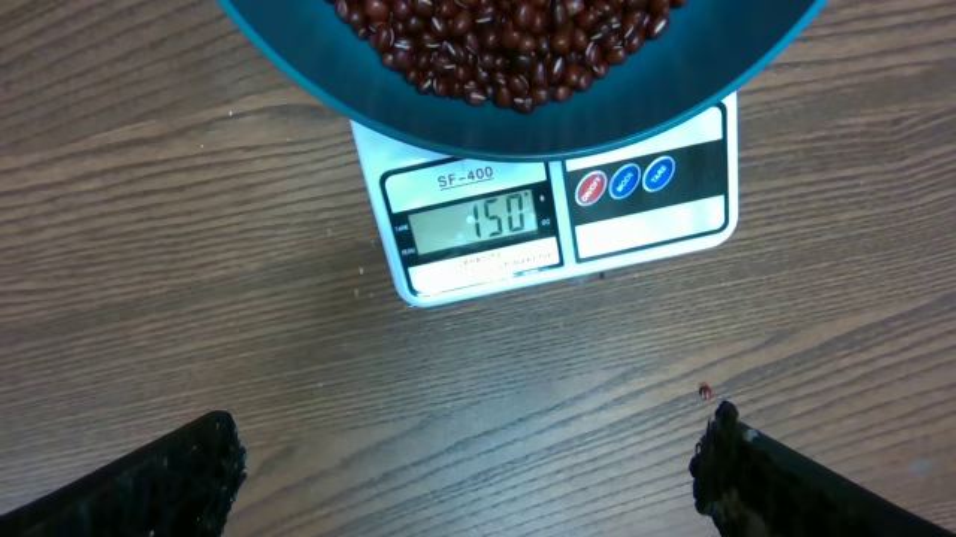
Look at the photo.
The approach-axis offset between the TCP and the display at (496, 217) is 123 millimetres.
The sideways and vertical offset from the gripper's axis to the blue bowl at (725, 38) is 69 millimetres right and 71 millimetres up.
The sideways and vertical offset from the gripper's axis to the display at (496, 217) is 7 millimetres right and 2 millimetres up.
The fingertips would draw level with the blue bowl after a forward move of 78 millimetres.
